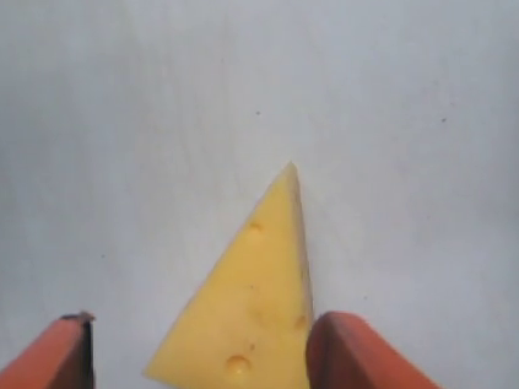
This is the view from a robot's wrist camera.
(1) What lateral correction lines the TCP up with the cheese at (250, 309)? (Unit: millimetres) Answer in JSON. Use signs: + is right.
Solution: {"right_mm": 11}
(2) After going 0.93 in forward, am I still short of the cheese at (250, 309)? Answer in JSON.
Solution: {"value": true}
